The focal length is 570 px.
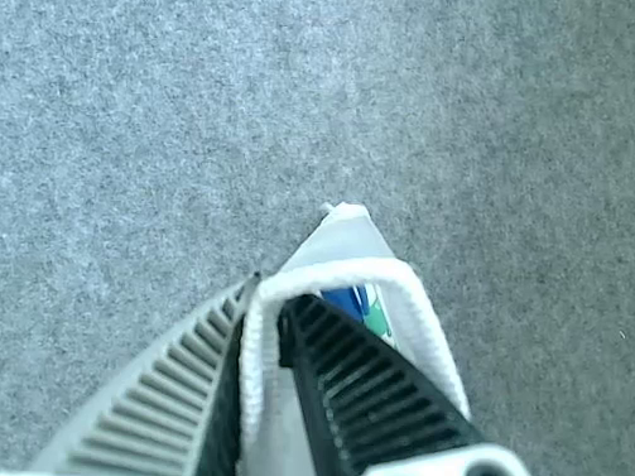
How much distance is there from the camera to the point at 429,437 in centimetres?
8.1

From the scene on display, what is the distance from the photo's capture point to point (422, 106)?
0.313 meters

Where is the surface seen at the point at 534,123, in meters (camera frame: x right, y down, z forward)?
(0.127, -0.067, 0.333)

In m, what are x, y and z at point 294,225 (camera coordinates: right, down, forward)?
(-0.011, -0.006, 0.285)

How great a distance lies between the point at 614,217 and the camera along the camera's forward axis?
0.339 m

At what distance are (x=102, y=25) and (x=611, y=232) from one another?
0.987ft

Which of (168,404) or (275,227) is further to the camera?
(275,227)

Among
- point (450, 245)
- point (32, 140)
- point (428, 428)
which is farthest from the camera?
point (450, 245)

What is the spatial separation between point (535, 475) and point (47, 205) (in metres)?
0.279

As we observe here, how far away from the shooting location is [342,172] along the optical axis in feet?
0.970

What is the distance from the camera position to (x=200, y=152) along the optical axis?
0.910 feet

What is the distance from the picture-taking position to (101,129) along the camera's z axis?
267 mm

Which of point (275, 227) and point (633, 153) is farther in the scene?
point (633, 153)

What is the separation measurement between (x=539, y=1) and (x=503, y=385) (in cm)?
22.9

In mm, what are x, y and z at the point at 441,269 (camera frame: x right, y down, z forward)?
(66, 17, 304)

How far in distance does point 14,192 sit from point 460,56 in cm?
24.2

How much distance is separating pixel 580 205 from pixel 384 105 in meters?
0.132

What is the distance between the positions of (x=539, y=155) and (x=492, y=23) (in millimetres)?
83

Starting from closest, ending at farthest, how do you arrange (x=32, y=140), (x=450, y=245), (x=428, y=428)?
(x=428, y=428) < (x=32, y=140) < (x=450, y=245)

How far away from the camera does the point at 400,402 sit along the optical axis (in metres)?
0.087

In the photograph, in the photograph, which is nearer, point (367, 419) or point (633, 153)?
point (367, 419)

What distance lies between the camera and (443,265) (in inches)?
11.98

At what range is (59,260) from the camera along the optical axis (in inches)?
10.03
